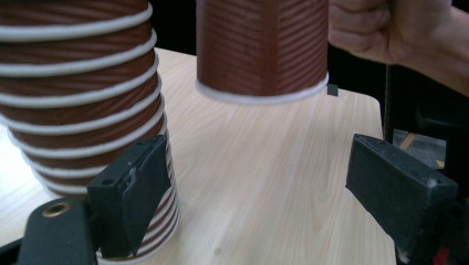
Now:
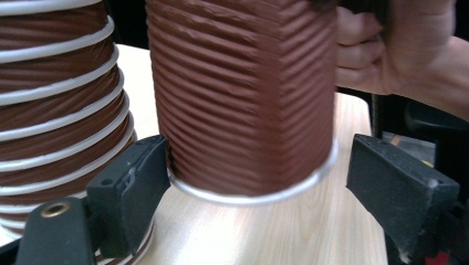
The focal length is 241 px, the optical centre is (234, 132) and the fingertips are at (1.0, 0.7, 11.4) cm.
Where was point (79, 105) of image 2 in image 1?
[130, 103]
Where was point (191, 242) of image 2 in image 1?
[212, 228]
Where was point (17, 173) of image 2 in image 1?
[82, 159]
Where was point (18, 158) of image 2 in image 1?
[84, 145]
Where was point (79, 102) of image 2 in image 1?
[130, 100]
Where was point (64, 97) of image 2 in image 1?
[120, 97]
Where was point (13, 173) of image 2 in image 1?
[79, 159]
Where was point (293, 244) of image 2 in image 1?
[306, 233]
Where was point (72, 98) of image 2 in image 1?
[125, 98]
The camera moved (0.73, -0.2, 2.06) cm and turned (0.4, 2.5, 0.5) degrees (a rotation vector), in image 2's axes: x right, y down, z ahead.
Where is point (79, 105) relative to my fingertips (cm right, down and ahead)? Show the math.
Match in image 1: (130, 103)
Lens distortion: small
Corrected for the turn = (130, 103) rotated by (-0.4, -2.5, -0.5) degrees = (117, 105)
Shift in x = 117 − 79 = 38 px
Pixels from centre = 117 − 234 = -117 px
Depth = (focal length × move right − pixels from centre × move ahead) / shift = (241 × 0.73 − (-117) × 2.06) / 38 = (175.93 − (-241.02)) / 38 = 416.95 / 38 = 11.0 cm
Right of the camera = (x − centre x) × depth / focal length = (79 − 234) × 11.0 / 241 = -7.1 cm
Down from the camera = (y − centre y) × depth / focal length = (105 − 132) × 11.0 / 241 = -1.2 cm
Offset = (right, down, depth) − fingertips = (-7.1, -1.2, 11.0) − (1.0, 0.7, 11.4) = (-8.1, -1.9, -0.4) cm
Between the fingers? no
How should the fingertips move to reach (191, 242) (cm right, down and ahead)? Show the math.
Match in image 1: (212, 228)
Lens distortion: small
Corrected for the turn = (212, 228) rotated by (-0.4, -2.5, -0.5) degrees = (202, 231)
Shift in x = 202 − 191 = 11 px
Pixels from centre = 202 − 234 = -32 px
Depth = (focal length × move right − pixels from centre × move ahead) / shift = (241 × 0.73 − (-32) × 2.06) / 11 = (175.93 − (-65.92)) / 11 = 241.85 / 11 = 22.0 cm
Right of the camera = (x − centre x) × depth / focal length = (191 − 234) × 22.0 / 241 = -3.9 cm
Down from the camera = (y − centre y) × depth / focal length = (242 − 132) × 22.0 / 241 = 10.0 cm
Offset = (right, down, depth) − fingertips = (-3.9, 10.0, 22.0) − (1.0, 0.7, 11.4) = (-4.9, 9.3, 10.6) cm
Between the fingers? no
